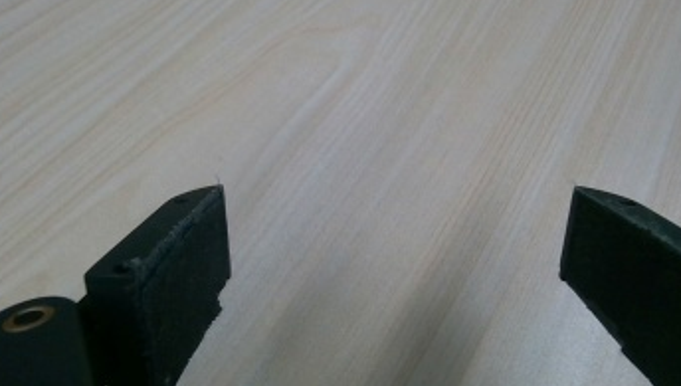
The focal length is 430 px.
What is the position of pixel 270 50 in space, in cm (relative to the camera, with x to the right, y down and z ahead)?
(-2.9, -5.9, 17.7)

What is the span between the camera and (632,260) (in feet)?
0.246

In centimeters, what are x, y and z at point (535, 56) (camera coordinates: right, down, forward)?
(8.2, -5.7, 17.5)

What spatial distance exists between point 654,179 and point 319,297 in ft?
0.413

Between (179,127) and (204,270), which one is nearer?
(204,270)

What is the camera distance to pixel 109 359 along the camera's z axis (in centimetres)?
6.7

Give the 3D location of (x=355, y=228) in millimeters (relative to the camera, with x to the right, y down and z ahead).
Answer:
(5, 12, 142)

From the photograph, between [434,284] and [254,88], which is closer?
[434,284]

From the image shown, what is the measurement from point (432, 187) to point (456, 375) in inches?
2.37

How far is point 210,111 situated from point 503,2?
138 millimetres

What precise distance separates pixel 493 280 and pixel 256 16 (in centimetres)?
14.5

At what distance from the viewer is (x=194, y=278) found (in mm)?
80

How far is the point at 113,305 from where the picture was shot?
0.210 ft

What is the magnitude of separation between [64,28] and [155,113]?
6.6 centimetres

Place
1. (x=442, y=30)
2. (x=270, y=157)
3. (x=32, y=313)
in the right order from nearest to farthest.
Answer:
(x=32, y=313) < (x=270, y=157) < (x=442, y=30)

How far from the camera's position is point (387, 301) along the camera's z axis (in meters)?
0.132

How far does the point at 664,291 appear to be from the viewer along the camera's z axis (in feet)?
0.225

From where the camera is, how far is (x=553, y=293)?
0.132m

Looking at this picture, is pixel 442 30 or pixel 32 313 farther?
pixel 442 30

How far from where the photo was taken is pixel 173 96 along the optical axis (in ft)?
0.549

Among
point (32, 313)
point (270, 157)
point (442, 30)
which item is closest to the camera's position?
point (32, 313)

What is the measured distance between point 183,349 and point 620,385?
0.391ft

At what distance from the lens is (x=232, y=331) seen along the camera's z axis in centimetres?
12.9
